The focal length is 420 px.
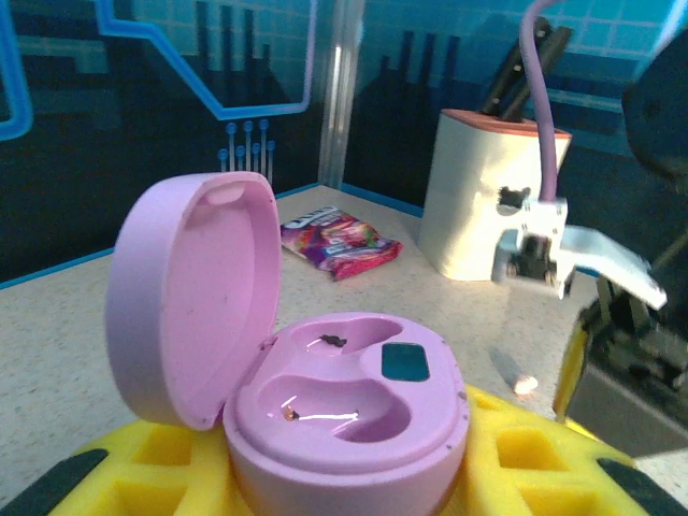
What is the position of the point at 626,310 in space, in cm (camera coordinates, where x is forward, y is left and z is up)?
(21.0, -14.3, -2.7)

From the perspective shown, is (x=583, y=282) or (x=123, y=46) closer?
(x=123, y=46)

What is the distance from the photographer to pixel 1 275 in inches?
18.28

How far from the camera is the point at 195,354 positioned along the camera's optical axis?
0.221 feet

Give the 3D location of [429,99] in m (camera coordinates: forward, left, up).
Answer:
(0.755, -0.155, 0.286)

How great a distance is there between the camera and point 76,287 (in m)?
0.452

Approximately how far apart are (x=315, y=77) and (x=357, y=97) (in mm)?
94

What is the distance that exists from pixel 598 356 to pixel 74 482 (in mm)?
222

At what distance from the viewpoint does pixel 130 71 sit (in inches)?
19.94

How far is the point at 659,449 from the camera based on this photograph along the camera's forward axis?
19.8cm

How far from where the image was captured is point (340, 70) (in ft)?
2.649

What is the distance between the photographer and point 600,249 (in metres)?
0.203

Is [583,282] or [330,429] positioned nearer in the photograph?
[330,429]

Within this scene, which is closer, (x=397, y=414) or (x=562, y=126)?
(x=397, y=414)

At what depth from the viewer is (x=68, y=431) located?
298mm

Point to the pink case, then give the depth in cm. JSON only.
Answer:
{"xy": [355, 392], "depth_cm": 7.2}

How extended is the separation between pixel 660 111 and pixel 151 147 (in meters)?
0.567

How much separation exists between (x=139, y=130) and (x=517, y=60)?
0.496m
